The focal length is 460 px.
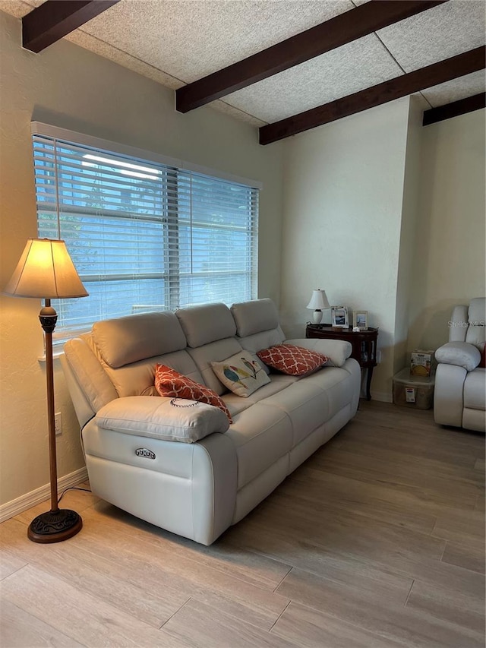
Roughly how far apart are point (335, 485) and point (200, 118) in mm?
2805

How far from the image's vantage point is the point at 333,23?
262 centimetres

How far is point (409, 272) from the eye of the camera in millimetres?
4496

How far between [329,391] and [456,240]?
7.48ft

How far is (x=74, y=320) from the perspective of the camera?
2.72 m

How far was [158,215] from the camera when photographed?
3.25 metres

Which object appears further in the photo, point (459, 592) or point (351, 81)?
point (351, 81)

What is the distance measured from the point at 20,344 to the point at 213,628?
1620 millimetres

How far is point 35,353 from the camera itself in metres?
2.47

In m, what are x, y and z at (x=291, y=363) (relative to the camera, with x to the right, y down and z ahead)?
(0.35, 0.29, 3.34)

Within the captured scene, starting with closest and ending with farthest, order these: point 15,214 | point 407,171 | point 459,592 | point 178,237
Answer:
point 459,592 < point 15,214 < point 178,237 < point 407,171

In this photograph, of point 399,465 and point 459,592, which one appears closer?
point 459,592

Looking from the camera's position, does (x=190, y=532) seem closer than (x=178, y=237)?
Yes

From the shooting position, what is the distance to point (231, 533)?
2.26 metres

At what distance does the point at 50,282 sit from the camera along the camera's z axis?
2055 mm

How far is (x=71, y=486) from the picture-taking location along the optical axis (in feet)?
8.88

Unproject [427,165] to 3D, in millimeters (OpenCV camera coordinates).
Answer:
(1791, -1538, 4449)

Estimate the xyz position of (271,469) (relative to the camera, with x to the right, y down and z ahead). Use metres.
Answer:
(0.15, 0.78, 2.47)

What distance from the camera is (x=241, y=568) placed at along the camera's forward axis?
79.0 inches

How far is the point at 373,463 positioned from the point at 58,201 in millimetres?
2523

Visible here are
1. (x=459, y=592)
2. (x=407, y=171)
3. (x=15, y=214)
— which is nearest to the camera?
(x=459, y=592)

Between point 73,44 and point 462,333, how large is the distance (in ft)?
11.8

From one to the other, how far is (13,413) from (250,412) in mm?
1253
